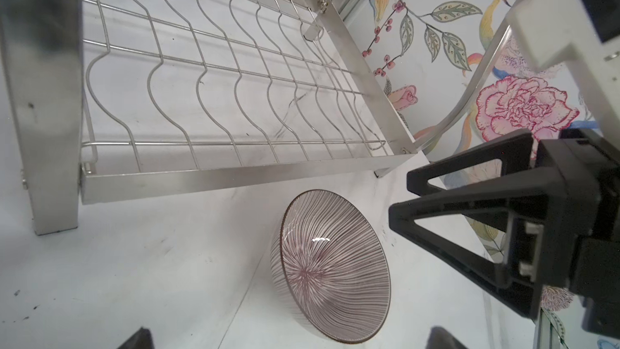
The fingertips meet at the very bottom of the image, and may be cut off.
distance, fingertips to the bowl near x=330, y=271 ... 176 mm
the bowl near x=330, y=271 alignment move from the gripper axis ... 39 mm right and 98 mm down
